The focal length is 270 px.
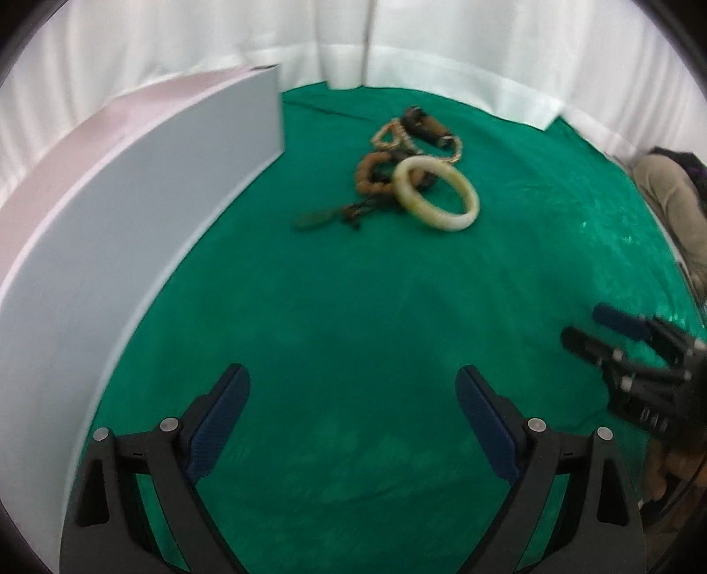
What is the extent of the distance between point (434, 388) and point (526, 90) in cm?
57.9

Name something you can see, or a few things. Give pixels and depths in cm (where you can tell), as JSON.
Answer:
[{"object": "white box", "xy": [133, 198], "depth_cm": 10.9}, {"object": "pale jade bangle", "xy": [438, 194]}, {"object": "green cloth", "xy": [353, 309], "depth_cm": 16.1}, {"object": "brown bead bracelet", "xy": [374, 176]}, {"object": "gold chain", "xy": [394, 133]}, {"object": "pendant", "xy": [326, 216], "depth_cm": 20.1}]

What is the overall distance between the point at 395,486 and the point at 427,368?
6.7 centimetres

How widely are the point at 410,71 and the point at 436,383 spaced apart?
523 mm

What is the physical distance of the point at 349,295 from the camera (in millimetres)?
166

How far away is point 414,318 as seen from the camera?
160mm

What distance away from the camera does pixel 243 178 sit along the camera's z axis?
209mm

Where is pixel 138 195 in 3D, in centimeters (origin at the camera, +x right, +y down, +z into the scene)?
(-11.9, -5.5, 11.3)

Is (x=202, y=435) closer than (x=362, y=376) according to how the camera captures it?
Yes

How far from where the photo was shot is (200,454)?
6.1 centimetres

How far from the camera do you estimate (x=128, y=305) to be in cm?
13.0

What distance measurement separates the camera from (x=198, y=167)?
15.2cm

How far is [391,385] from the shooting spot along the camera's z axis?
0.452 ft

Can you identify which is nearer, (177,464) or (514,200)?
(177,464)

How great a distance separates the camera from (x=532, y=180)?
26.1 cm

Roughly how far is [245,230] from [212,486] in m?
0.17

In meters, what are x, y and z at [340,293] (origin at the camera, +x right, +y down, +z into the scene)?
(-0.006, 0.001, 0.166)

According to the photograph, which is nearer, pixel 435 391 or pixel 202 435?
pixel 202 435
